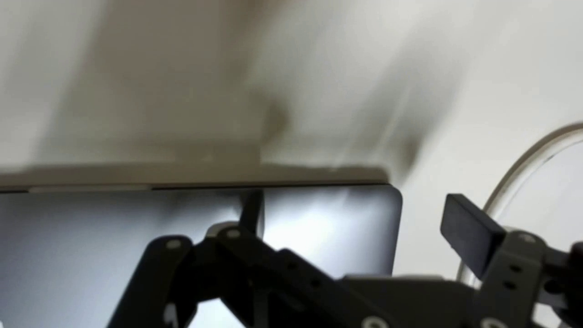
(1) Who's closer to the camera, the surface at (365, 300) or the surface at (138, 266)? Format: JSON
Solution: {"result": "surface at (365, 300)"}
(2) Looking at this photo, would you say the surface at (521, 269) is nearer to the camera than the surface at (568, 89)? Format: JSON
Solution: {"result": true}
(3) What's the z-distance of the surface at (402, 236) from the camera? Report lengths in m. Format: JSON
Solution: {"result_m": 0.202}
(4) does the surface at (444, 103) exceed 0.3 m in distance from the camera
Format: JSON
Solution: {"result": false}
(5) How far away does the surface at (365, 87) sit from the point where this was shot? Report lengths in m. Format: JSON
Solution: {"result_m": 0.172}
